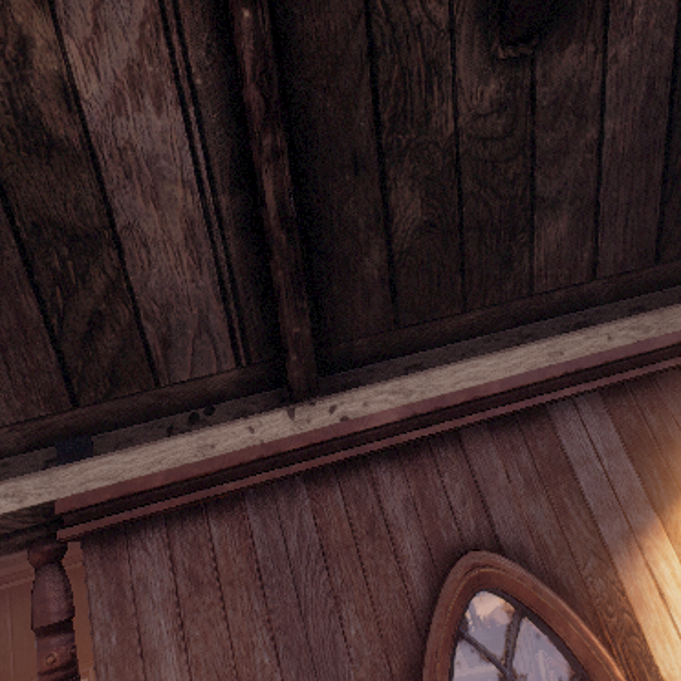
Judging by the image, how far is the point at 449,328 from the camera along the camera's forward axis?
157 inches

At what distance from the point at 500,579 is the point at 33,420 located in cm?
282

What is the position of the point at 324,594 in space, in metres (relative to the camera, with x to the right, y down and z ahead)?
(-0.10, 1.37, 3.43)

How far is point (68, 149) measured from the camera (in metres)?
2.82

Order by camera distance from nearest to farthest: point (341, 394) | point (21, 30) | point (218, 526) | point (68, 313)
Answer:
point (21, 30)
point (68, 313)
point (218, 526)
point (341, 394)

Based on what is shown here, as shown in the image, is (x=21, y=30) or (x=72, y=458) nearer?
(x=21, y=30)

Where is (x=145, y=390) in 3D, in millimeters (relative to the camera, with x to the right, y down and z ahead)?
(-1193, 288, 3567)

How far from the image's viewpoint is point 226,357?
362 centimetres

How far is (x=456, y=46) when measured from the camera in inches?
124

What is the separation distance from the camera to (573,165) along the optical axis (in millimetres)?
3702

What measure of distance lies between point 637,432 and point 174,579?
2.95 m

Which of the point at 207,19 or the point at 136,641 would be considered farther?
the point at 136,641

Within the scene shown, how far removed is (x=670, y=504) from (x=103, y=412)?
348 cm

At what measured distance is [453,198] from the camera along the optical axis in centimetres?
357

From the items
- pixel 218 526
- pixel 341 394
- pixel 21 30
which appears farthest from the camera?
pixel 341 394

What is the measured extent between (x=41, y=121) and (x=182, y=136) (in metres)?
0.69

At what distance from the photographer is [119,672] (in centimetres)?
320

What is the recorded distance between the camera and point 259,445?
11.6 feet

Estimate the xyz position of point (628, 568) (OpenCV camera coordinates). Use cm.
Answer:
(165, 128, 367)

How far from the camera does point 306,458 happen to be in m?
3.58

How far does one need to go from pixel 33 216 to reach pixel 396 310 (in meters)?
2.20

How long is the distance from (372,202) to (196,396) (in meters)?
1.62

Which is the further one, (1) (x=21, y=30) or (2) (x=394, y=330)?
(2) (x=394, y=330)
